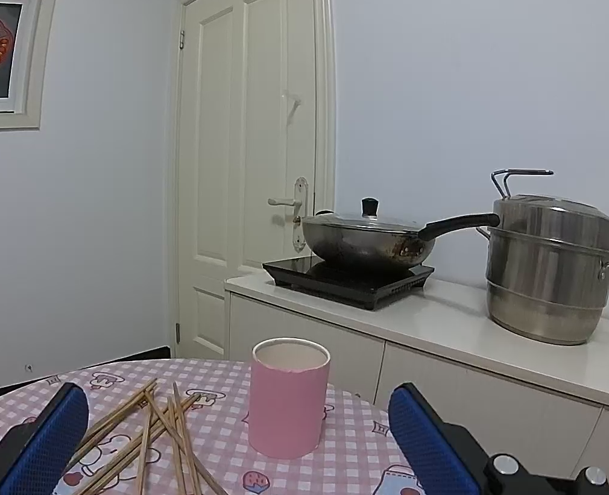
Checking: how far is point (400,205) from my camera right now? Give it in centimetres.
105.8 centimetres.
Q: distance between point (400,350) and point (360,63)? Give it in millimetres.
905 millimetres.
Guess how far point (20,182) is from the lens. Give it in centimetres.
121.1 centimetres.
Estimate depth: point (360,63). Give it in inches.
42.4 inches.
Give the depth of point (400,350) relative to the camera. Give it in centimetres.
55.7 centimetres.
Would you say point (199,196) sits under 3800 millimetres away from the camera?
Yep.
